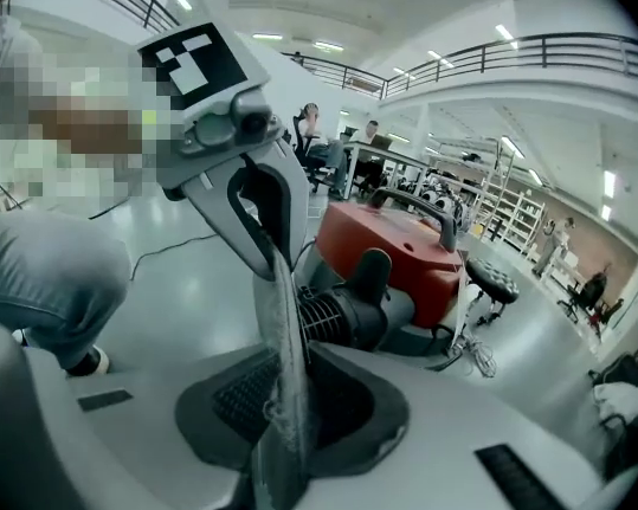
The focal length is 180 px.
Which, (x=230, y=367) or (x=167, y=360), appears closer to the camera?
(x=230, y=367)

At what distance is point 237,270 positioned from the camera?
679 millimetres

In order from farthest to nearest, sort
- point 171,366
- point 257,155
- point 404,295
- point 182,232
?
point 182,232 > point 171,366 > point 404,295 > point 257,155

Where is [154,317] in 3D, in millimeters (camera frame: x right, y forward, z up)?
(-497, 397, -198)

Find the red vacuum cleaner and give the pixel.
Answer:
[416, 246]

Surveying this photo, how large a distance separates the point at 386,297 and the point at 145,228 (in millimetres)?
1219

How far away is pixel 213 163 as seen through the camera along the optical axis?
10.5cm

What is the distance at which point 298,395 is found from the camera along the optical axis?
83 mm

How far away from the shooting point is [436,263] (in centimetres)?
17.0

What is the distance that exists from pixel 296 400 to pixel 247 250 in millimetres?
102

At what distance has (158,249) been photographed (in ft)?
2.115

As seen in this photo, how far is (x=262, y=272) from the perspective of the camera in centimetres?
12.9

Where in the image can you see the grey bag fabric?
[279,330]

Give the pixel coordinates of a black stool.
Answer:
[496,282]

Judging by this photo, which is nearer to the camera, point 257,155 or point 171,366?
point 257,155

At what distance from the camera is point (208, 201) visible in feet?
0.352

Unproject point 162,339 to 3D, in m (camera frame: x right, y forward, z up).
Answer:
(-0.428, 0.360, -0.240)

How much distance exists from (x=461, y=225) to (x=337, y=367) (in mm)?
3268

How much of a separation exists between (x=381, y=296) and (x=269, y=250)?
0.112 metres

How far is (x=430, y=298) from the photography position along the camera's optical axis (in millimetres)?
172
